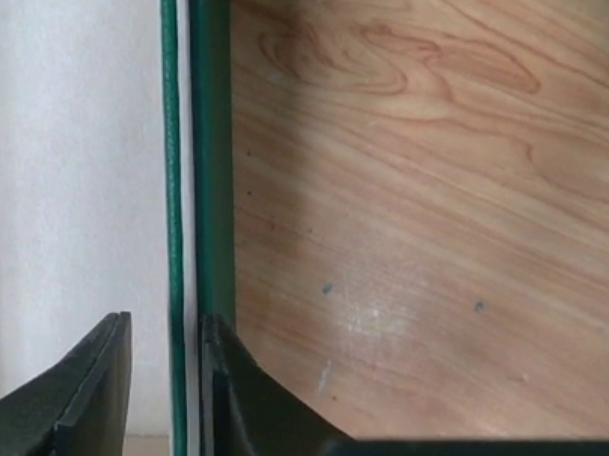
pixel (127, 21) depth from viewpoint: 6.0 inches
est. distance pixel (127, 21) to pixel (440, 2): 3.8 inches
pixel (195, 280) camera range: 5.7 inches
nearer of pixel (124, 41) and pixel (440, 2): pixel (124, 41)
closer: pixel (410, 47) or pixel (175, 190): pixel (175, 190)
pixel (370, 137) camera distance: 8.1 inches
